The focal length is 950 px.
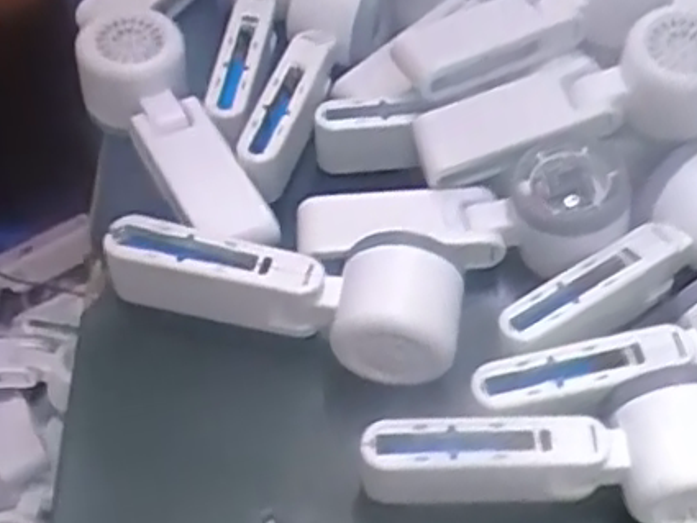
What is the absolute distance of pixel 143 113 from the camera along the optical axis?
1.606ft

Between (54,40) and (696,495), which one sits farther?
(54,40)

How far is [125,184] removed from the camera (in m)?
0.549

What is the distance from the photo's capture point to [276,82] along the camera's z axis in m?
0.489

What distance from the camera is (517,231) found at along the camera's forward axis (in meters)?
0.462

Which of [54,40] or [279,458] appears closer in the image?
[279,458]

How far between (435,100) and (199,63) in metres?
0.124

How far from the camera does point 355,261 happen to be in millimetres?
433

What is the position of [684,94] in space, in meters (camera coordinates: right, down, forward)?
(0.165, -0.082, 0.459)

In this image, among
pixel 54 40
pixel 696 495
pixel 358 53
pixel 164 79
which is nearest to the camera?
pixel 696 495

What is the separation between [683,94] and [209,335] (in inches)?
10.16

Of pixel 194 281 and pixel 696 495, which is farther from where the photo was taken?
pixel 194 281

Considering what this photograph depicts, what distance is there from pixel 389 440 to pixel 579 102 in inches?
7.57

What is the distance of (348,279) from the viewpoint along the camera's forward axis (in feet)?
1.420

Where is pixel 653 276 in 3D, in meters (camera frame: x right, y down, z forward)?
(0.145, 0.007, 0.448)

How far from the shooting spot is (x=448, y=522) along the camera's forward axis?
0.410 m

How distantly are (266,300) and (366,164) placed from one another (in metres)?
0.110

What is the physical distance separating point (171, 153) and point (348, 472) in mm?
186

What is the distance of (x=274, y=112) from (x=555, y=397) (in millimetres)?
202

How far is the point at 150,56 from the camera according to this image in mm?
488

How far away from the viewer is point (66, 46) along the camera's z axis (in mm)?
601

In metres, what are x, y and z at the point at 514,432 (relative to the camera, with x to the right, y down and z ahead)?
(0.068, 0.070, 0.393)

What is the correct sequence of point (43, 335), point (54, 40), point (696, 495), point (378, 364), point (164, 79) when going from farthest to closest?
point (43, 335) > point (54, 40) > point (164, 79) > point (378, 364) > point (696, 495)
